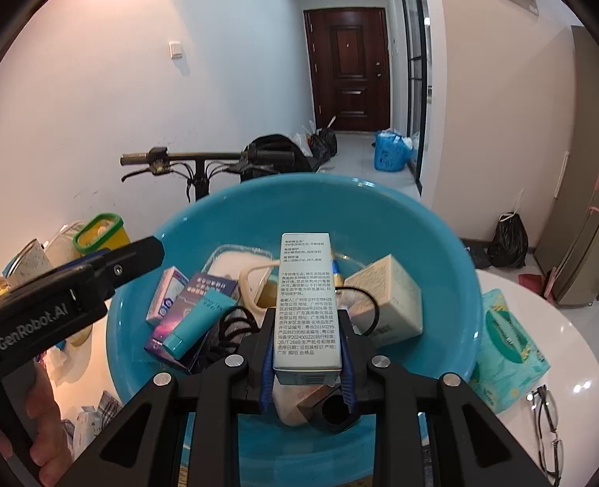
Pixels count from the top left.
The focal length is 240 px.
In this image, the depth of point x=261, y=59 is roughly 159.0 cm.
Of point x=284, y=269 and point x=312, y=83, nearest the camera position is point x=284, y=269.
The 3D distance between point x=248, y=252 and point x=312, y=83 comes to 381.7 cm.
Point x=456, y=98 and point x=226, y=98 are 131.8 cm apart.
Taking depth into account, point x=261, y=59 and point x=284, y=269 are 218.0 cm apart.
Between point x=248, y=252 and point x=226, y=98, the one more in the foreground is point x=248, y=252.
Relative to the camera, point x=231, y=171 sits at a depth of 54.8 cm.
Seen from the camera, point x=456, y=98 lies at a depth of 83.1 cm.
